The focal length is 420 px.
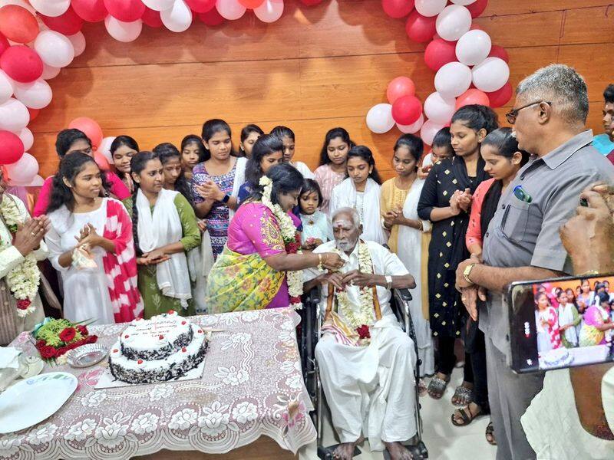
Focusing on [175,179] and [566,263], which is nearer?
[566,263]

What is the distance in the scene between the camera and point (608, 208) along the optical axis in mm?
1028

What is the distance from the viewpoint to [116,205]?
2.84 metres

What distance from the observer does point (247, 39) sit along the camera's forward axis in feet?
13.3

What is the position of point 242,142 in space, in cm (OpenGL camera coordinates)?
(-59, 80, -380)

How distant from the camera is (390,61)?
165 inches

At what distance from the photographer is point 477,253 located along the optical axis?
94.8 inches

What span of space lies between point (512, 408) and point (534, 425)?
881 mm

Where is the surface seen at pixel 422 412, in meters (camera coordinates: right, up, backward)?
(0.80, -1.25, -2.87)

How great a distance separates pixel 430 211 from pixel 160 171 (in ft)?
6.54

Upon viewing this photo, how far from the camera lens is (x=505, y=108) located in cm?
436

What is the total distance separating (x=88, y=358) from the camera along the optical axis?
6.28ft

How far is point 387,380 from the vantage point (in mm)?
2516

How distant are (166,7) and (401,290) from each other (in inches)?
115

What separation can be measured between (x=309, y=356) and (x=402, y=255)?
1.27m

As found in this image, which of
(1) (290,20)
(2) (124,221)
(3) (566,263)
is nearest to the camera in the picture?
(3) (566,263)

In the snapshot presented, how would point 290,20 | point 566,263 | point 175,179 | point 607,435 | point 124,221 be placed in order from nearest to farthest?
point 607,435
point 566,263
point 124,221
point 175,179
point 290,20

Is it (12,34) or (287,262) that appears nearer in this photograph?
(287,262)

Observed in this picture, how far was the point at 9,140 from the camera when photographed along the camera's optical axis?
3.41m

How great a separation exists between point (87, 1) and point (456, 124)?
307cm

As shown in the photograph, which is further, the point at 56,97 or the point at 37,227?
the point at 56,97

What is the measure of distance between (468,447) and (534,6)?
4131 millimetres

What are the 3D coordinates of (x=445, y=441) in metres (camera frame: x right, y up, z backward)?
(0.86, -1.32, -2.59)
